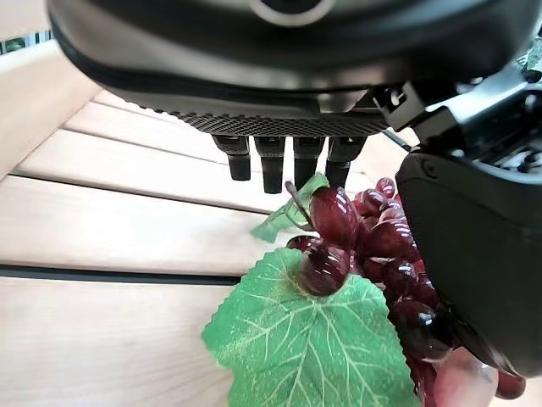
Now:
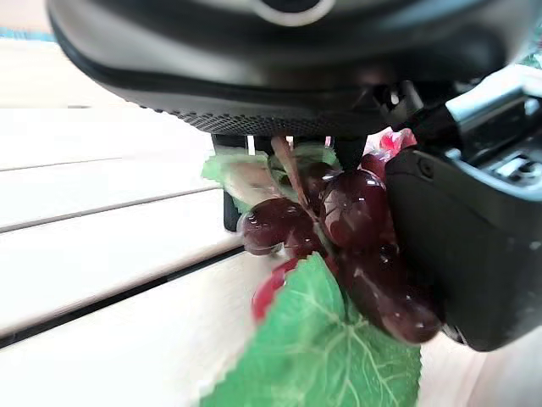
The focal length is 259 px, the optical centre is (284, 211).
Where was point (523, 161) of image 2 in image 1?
moved
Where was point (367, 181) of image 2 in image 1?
moved
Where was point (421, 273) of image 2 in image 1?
on the gripper
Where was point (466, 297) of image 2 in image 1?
on the gripper
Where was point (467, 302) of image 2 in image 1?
on the gripper
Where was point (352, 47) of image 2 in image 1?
on the gripper
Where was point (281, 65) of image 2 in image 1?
on the gripper
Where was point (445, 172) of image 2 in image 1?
on the gripper
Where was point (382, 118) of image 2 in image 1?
on the gripper
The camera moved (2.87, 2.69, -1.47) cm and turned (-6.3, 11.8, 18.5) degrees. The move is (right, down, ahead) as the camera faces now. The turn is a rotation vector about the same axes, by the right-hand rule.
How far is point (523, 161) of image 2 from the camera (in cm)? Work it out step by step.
Match in image 1: it moved, so can't triangulate
Depth by eye: about 5.2 cm
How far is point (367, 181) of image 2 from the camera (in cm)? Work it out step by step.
Match in image 1: it moved, so can't triangulate
Depth by eye: about 8.0 cm
